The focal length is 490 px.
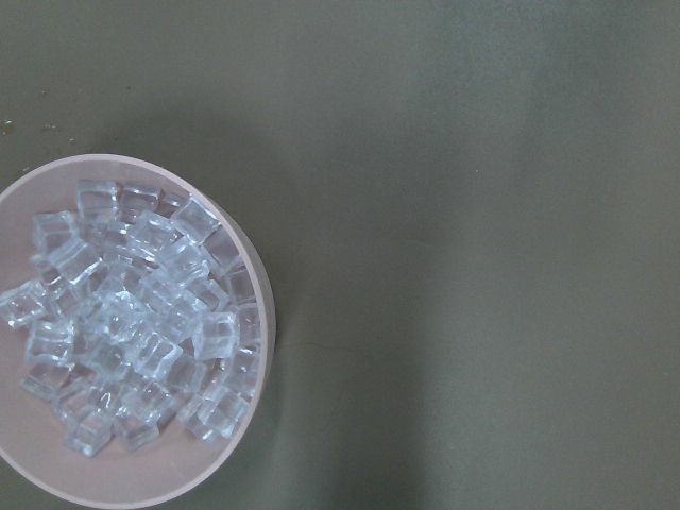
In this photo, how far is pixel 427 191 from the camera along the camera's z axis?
333 millimetres

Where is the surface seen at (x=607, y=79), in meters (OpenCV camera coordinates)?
(0.170, -0.111, 0.310)

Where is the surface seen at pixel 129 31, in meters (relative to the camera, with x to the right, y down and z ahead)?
(-0.159, -0.168, 0.369)

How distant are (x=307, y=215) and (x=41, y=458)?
0.228m

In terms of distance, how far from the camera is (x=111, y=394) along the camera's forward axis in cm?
32.1

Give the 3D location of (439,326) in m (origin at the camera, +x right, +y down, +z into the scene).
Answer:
(0.067, 0.050, 0.334)

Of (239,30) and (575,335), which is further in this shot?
(239,30)

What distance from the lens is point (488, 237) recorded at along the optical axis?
12.85 inches

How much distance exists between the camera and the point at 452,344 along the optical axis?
333 mm

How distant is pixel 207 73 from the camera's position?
35.9 centimetres

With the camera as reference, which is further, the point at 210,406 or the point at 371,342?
the point at 371,342

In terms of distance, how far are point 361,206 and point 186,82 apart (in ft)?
0.527

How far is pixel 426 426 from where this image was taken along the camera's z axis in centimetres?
33.7

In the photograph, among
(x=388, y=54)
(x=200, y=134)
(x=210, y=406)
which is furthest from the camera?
(x=200, y=134)

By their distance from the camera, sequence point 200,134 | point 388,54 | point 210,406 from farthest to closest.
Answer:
1. point 200,134
2. point 388,54
3. point 210,406

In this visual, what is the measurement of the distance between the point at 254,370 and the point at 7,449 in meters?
0.156

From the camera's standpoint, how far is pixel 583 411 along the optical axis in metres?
0.319

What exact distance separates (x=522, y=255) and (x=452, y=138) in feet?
0.297

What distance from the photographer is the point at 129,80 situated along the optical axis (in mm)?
371

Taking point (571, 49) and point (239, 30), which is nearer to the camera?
point (571, 49)

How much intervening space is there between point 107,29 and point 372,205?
24.5cm

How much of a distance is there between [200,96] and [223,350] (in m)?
0.187

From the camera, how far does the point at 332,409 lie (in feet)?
1.145
